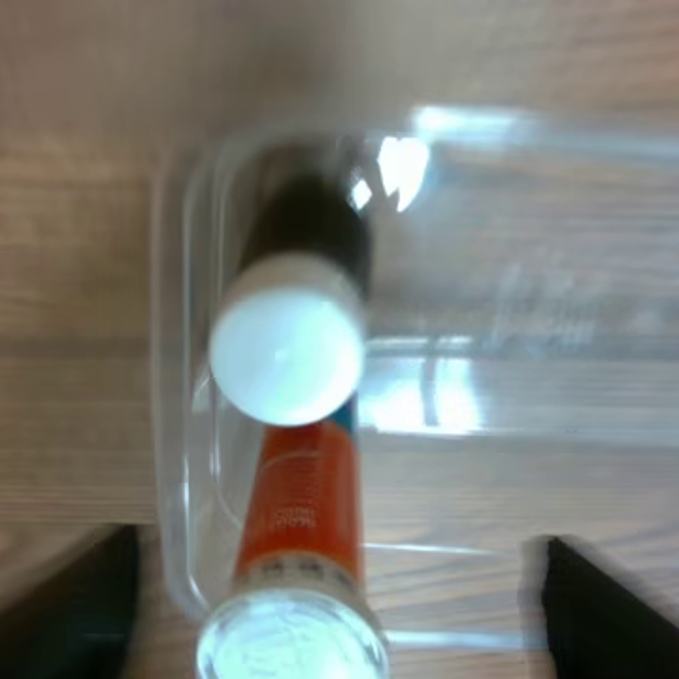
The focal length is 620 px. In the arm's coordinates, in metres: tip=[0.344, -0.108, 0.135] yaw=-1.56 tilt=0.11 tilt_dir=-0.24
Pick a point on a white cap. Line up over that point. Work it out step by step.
White cap: pixel (287, 336)
Where the gripper would land: (326, 300)
Error right in the image ≈ -0.008 m
Error up in the image ≈ 0.026 m, ignoring height (the point only appears below the landing spot because of the viewpoint)
Image right, in the arm's axes = (cos(yaw), sin(yaw)) = (cos(-1.56), sin(-1.56)) = (0.011, -1.000)
Image up, in the arm's axes = (-sin(yaw), cos(yaw)) = (1.000, 0.011)
Move = error right * image right + error up * image up = -0.008 * (0.011, -1.000) + 0.026 * (1.000, 0.011) = (0.026, 0.008) m
Goal = tip + move = (0.344, -0.108) + (0.026, 0.008) = (0.370, -0.100) m
Distance to move = sqrt(0.026^2 + 0.008^2) = 0.027 m
Lined up already (within 0.02 m)? 0.027 >= 0.02, so no
